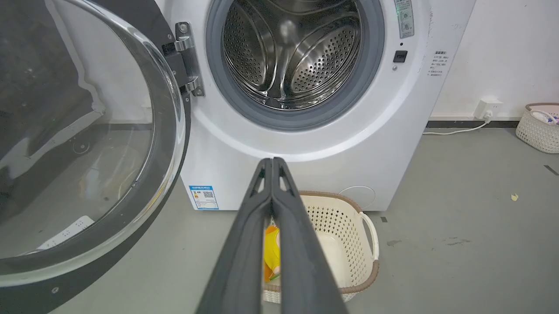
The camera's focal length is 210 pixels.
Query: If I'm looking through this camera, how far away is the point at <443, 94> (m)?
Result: 0.958 metres
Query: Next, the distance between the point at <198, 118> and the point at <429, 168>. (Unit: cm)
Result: 88.2 centimetres
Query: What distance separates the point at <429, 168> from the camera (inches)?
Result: 33.1 inches
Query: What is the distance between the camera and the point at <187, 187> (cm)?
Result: 61.1 centimetres
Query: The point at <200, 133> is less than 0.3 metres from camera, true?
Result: no
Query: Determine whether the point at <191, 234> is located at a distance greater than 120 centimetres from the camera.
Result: no
